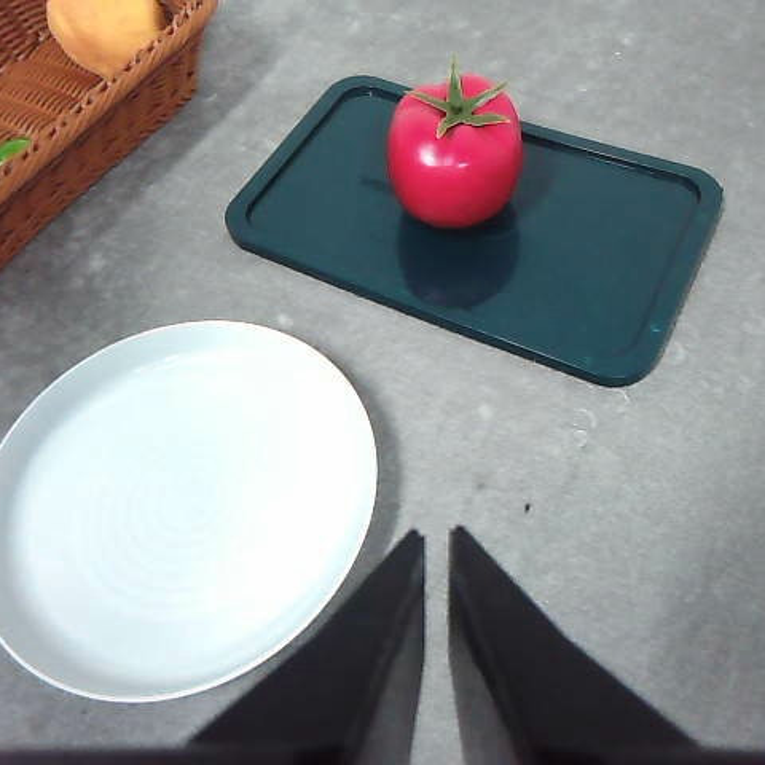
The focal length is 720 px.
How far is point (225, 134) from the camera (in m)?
0.487
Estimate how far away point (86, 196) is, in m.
0.462
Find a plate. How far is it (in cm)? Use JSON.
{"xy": [104, 510], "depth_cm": 34.1}
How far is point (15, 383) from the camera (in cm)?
39.0
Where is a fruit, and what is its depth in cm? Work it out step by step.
Pixel: (104, 29)
Edges: (56, 39), (156, 39)
Size in the image = 156 − 56 = 100 px
Physical size ≈ 6.7 cm
Depth = focal length × physical size / size in the image = 720 × 6.7 / 100 = 48.2 cm
